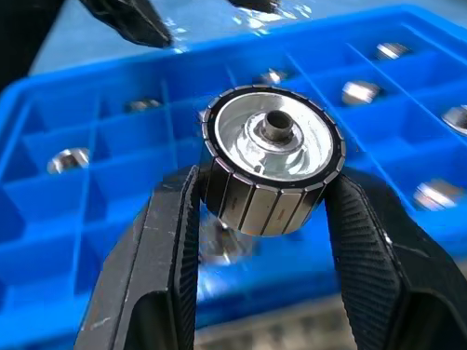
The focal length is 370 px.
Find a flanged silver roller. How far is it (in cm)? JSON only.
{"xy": [274, 150], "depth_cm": 8.8}
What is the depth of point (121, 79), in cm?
29.3
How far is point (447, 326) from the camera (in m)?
0.06
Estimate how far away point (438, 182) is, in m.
0.18
